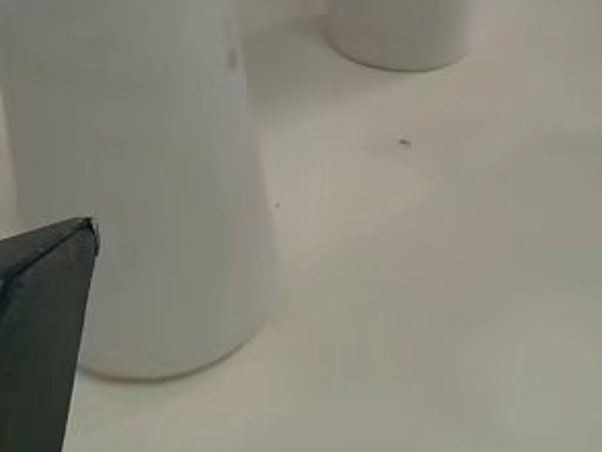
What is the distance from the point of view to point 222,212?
0.23m

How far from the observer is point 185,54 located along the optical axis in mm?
196

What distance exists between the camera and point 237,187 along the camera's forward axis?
0.24m

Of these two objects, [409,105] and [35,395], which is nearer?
[35,395]

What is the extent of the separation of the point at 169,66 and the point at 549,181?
0.18m

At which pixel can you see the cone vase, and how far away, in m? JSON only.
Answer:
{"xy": [138, 118], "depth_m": 0.197}

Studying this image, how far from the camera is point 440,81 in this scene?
14.93 inches

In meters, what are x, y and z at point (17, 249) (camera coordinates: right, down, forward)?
(-0.030, 0.003, 0.087)

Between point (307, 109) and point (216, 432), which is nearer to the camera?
point (216, 432)

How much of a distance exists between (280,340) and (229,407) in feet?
0.10

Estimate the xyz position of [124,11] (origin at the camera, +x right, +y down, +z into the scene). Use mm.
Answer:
(-40, -49, 181)

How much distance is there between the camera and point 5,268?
79 mm

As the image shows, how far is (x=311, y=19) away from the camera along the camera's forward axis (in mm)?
425

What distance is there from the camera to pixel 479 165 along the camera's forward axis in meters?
0.33

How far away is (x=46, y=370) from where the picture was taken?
83 mm

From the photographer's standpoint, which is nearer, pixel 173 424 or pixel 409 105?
pixel 173 424

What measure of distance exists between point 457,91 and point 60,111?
223 millimetres

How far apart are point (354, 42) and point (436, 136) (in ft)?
0.23
